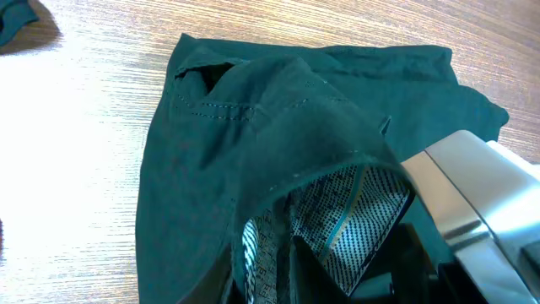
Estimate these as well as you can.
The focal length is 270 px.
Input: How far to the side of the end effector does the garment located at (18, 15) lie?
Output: 17.6 centimetres left
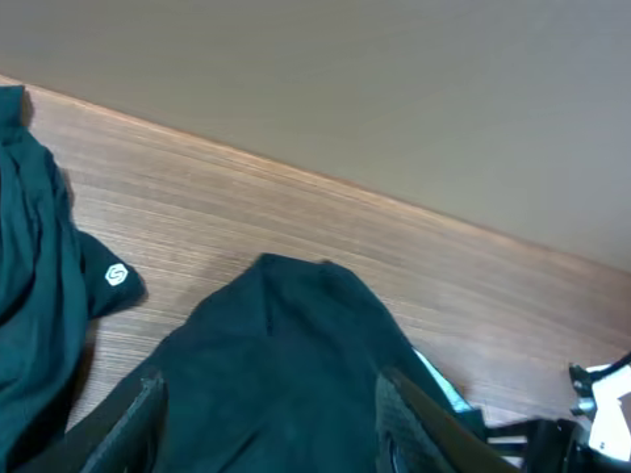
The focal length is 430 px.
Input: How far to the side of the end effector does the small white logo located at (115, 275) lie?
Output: 14.0 centimetres left
